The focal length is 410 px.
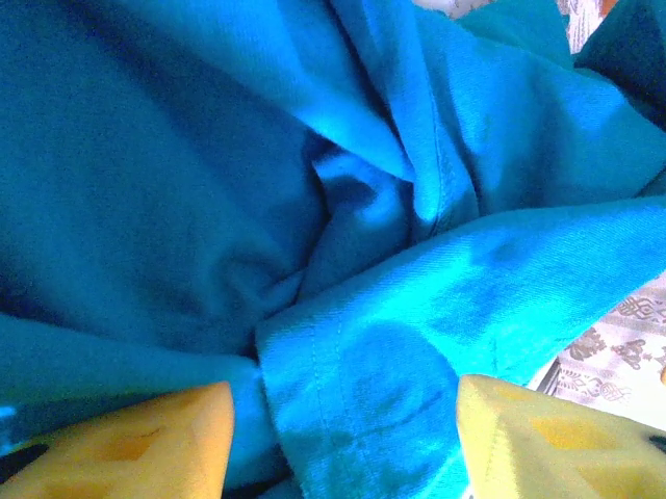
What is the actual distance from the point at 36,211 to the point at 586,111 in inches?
5.74

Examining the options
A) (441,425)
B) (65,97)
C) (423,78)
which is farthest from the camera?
(441,425)

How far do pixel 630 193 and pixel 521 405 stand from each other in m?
0.099

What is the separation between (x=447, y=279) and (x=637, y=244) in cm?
6.5

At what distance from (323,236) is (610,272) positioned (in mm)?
89

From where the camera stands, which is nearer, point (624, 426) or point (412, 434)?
point (624, 426)

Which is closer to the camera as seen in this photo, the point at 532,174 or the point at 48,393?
the point at 48,393

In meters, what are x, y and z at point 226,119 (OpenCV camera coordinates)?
(-0.023, -0.028, 0.085)

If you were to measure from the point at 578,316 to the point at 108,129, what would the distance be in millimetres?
132

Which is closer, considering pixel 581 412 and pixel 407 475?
pixel 581 412

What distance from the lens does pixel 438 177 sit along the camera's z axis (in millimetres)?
101

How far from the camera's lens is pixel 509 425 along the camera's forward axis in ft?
0.222

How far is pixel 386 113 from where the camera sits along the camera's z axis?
0.097 metres

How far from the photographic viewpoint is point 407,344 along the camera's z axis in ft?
0.355

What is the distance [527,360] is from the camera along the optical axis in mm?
123

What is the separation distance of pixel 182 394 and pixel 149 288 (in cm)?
2.3

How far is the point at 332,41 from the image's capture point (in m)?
0.092

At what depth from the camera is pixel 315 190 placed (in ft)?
0.346

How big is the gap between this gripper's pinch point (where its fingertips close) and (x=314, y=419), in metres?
0.012

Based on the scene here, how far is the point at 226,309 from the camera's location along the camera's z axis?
3.64 inches

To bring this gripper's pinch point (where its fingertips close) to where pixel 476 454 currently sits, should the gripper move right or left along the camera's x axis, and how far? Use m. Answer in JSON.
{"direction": "right", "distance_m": 0.027}

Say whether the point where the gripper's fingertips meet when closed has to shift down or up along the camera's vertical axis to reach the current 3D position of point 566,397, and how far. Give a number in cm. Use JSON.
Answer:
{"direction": "down", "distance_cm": 21.0}

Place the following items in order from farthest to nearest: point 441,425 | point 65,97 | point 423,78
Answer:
1. point 441,425
2. point 423,78
3. point 65,97

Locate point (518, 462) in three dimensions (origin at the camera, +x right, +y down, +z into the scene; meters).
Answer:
(0.028, 0.033, 0.063)

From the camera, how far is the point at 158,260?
80 millimetres

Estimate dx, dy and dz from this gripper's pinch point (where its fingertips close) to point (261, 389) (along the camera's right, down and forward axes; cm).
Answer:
(-2.0, -0.1, 0.3)

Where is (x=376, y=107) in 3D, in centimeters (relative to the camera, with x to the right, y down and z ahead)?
(0.9, -3.4, 9.6)
